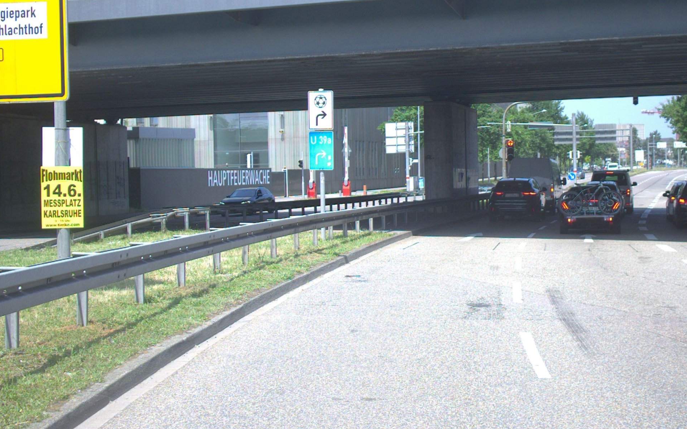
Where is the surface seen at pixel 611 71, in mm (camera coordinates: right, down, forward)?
(8742, -4641, 40198)

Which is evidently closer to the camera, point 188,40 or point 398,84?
point 188,40

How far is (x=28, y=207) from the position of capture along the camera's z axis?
5587cm

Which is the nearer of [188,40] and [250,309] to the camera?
[250,309]

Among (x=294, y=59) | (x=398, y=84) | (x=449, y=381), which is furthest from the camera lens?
(x=398, y=84)

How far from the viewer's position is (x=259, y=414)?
28.0 feet

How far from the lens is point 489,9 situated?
32.4 m

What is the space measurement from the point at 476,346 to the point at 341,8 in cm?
2282

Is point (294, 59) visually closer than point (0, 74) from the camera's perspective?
No

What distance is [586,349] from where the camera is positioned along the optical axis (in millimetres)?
11988

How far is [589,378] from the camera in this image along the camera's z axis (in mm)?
10293

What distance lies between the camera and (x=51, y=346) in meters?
10.7

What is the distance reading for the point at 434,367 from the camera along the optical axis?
10891 mm

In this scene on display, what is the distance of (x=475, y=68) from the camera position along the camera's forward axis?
38268mm

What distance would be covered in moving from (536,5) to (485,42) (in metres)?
1.64

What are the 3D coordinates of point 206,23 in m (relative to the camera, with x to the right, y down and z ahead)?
(-3.98, -5.51, 35.67)

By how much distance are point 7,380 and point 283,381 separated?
226cm

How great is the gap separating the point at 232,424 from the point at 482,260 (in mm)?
16961

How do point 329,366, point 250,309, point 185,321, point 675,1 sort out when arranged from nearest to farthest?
point 329,366 → point 185,321 → point 250,309 → point 675,1

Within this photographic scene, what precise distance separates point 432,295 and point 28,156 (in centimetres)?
4190

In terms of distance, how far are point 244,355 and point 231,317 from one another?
7.07ft

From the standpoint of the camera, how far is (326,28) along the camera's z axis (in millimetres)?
34244

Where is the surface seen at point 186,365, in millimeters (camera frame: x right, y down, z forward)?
(-1364, 1302, 10699)
